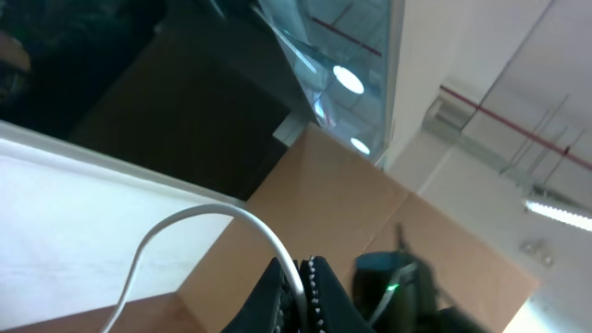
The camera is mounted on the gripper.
hey which is further back, pixel (462, 92) or pixel (189, 51)
Return JSON.
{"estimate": "pixel (462, 92)"}

Say which is more distant from the camera: pixel (468, 225) or pixel (159, 117). Return JSON.
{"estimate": "pixel (468, 225)"}

What depth does the camera see pixel (206, 268) at, in centimeters? Return JSON.
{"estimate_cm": 104.2}

Pixel (385, 114) closer than pixel (134, 139)? Return JSON.
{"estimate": false}

Estimate how far pixel (462, 92) lies from pixel (189, 51) in the physical scene. In centimeters, please. Return JSON.
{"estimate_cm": 323.7}

What's the length of the vector from pixel (206, 268) to pixel (468, 225), in centimeters? Return JSON.
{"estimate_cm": 326.5}

How far is pixel (134, 139) to pixel (385, 114), in centimeters? Return JSON.
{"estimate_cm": 173.9}

